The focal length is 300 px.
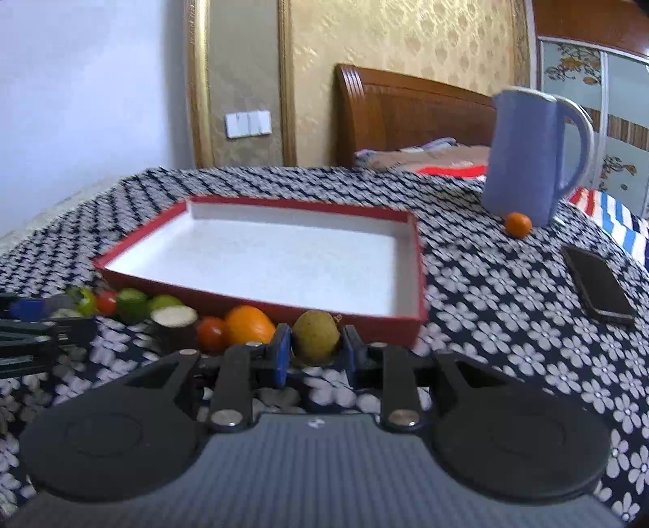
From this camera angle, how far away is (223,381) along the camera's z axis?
72 millimetres

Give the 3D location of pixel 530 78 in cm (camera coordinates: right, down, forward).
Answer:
(203.1, -169.2, 193.2)

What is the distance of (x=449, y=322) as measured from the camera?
9.27 inches

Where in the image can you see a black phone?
[598,286]

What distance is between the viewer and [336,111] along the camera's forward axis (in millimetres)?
1260

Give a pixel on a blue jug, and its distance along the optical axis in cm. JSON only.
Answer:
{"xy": [531, 156], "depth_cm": 38.3}

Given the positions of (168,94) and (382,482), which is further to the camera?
(168,94)

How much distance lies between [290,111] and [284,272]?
1003 mm

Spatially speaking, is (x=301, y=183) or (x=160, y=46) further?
(x=160, y=46)

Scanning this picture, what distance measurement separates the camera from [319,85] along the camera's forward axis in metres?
1.171

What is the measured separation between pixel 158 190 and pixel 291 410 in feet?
2.045

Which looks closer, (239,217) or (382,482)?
(382,482)

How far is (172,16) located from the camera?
77.0 centimetres

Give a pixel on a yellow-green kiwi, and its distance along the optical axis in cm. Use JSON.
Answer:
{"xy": [315, 337], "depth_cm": 12.8}

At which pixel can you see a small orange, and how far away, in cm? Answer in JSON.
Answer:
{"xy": [517, 224], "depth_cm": 36.9}

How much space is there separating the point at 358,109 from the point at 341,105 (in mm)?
96

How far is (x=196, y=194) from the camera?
57.2 centimetres

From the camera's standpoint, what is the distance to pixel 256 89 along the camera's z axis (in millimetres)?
1011

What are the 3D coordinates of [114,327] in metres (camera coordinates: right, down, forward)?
(-0.187, 0.064, 0.231)

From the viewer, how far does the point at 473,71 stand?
1620 millimetres

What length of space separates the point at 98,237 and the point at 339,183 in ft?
1.503
